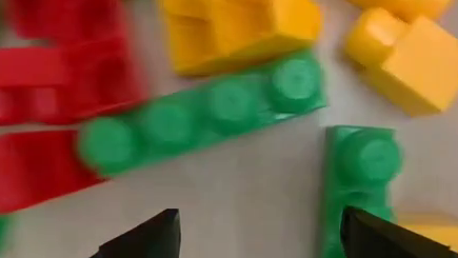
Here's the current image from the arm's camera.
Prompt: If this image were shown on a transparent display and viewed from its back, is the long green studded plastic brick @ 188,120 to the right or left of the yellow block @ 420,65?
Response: right

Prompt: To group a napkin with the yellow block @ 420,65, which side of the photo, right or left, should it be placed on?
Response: right

